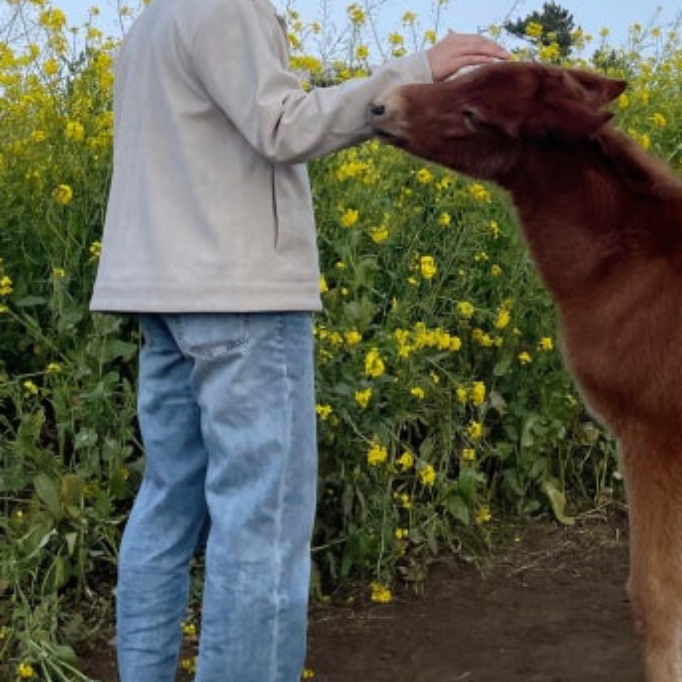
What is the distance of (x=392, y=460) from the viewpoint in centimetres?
489

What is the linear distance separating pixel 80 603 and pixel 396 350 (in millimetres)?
1324

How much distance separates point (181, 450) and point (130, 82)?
911 mm

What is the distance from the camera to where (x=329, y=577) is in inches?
198

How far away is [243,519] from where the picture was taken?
10.7ft

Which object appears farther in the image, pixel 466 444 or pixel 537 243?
pixel 466 444

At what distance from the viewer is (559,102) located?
3.16 meters

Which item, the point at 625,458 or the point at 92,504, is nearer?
the point at 625,458

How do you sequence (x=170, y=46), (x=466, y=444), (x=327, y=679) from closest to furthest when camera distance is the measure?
(x=170, y=46) < (x=327, y=679) < (x=466, y=444)

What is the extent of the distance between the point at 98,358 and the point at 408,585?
55.9 inches

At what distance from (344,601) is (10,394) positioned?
1.36m

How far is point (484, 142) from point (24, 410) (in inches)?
89.4

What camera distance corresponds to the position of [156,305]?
3.22 meters

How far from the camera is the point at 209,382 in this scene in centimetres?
326

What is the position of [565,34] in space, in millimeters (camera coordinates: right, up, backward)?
(1182, 1612, -7073)

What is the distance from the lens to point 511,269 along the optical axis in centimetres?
553

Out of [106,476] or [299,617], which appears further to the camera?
[106,476]

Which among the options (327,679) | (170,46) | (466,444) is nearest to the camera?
(170,46)

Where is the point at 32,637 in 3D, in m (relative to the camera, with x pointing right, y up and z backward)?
(-0.89, -0.85, -4.21)

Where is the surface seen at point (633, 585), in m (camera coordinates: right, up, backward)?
(0.68, -0.57, -3.21)

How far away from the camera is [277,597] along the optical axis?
331cm

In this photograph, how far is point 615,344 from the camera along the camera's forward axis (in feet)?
10.5

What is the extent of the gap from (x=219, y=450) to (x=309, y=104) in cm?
84
